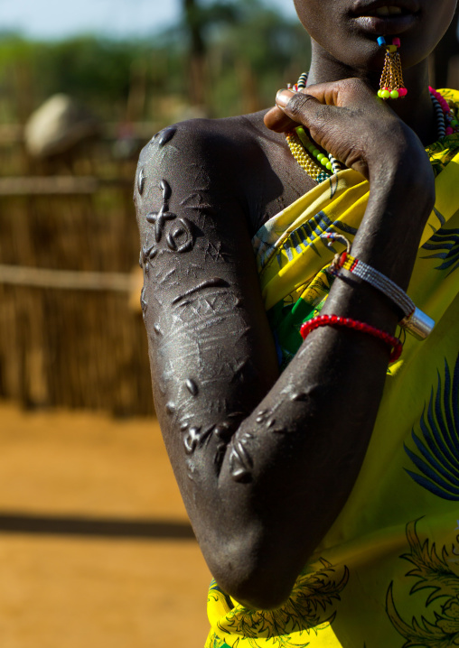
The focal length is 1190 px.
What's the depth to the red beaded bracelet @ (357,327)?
75.2 cm.
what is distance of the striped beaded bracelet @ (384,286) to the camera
76.0 cm.
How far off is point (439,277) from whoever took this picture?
84.6 cm.
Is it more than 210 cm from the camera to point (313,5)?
No.
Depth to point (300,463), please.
74.9 cm.
